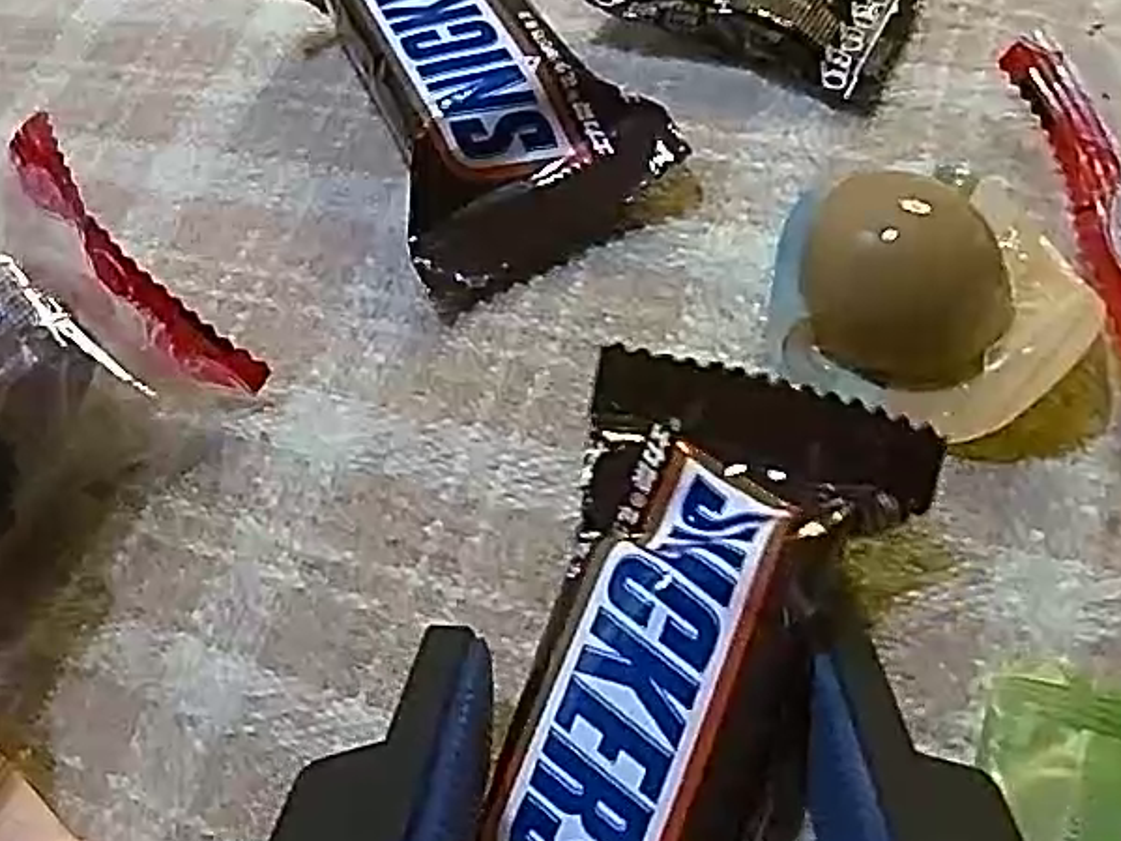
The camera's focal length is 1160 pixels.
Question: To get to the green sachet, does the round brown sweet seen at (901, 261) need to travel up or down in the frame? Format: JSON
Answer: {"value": "down"}

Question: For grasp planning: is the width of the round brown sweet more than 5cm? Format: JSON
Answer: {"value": false}

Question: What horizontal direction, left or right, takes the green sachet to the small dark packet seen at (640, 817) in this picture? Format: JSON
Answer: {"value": "left"}

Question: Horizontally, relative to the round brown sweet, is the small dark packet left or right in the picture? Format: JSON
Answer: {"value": "left"}

